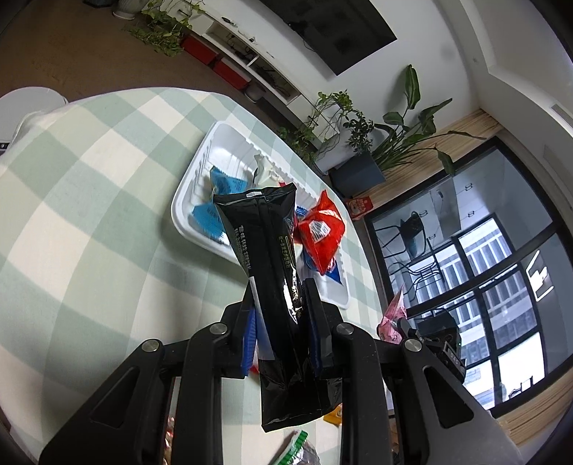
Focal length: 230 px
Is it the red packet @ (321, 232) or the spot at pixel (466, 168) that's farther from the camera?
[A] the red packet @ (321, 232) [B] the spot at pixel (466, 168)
[B]
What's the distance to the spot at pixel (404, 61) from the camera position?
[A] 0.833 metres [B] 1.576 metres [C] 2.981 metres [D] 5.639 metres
[B]
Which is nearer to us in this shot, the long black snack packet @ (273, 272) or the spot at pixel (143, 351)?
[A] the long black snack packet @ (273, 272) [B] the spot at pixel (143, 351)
[B]
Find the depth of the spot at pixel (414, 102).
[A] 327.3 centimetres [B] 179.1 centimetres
[B]
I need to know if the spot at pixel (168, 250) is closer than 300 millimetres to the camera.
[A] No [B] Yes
[B]
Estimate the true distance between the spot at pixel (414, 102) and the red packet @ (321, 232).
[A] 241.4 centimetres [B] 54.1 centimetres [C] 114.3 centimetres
[A]
